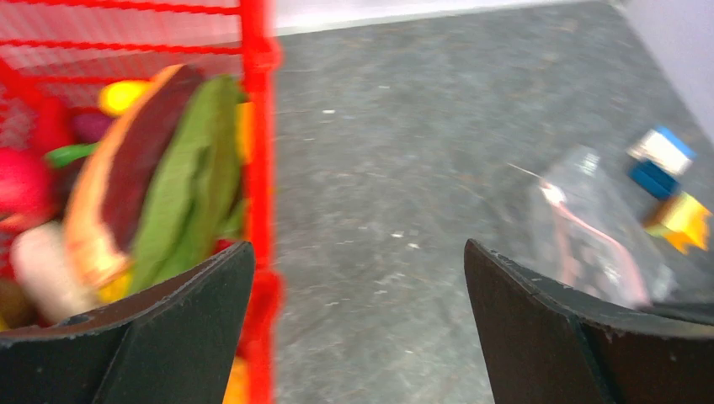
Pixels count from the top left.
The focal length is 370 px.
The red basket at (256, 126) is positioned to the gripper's left.
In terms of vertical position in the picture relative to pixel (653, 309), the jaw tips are further up.
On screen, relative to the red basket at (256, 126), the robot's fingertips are lower.
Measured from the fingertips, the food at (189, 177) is 0.169 m away.
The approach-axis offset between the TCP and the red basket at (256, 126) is 0.106 m.
